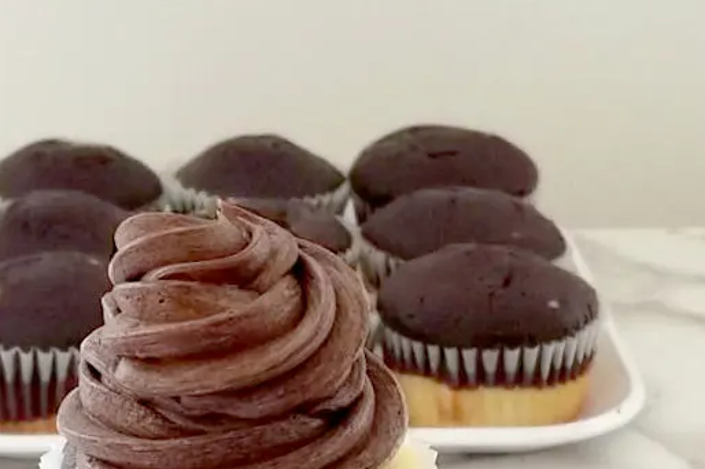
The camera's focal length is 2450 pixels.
Input: Which one is closer to the lens, the rectangular white tray or the chocolate frosting swirl, in this image?
Output: the chocolate frosting swirl
Input: Length of the straight line joining the chocolate frosting swirl at x=228, y=373 and the rectangular white tray at x=447, y=439? I need it in metres.
Output: 0.276 metres
